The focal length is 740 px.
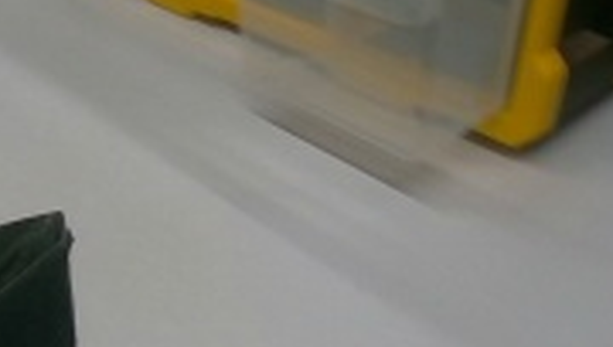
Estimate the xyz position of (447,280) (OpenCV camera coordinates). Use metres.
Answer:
(0.057, 0.043, 0.294)

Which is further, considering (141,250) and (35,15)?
(35,15)

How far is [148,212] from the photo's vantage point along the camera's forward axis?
1.073 ft

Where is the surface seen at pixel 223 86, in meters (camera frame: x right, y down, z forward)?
(-0.048, -0.050, 0.431)

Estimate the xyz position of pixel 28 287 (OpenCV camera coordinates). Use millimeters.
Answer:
(-31, 13, 81)

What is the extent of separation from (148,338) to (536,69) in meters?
0.211

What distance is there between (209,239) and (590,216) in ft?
0.563

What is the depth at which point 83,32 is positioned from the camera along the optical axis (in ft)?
1.605

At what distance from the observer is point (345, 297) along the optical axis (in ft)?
0.933

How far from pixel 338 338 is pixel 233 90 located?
0.202 meters

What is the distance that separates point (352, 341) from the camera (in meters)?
0.265

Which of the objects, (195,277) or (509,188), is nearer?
(195,277)

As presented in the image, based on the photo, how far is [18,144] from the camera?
0.371 meters

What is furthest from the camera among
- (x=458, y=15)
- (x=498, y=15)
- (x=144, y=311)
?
(x=498, y=15)

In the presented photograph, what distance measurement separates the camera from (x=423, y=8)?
27.6 centimetres

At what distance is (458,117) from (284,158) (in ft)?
0.291

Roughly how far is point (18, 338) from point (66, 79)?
37.6 cm

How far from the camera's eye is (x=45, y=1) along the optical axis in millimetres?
532

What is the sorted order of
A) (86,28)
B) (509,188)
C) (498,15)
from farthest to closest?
(86,28)
(509,188)
(498,15)

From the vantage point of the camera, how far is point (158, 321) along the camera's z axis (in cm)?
27.1

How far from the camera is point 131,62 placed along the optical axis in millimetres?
453

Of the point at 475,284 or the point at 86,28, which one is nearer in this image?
the point at 475,284

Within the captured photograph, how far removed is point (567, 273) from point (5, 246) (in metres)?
0.260
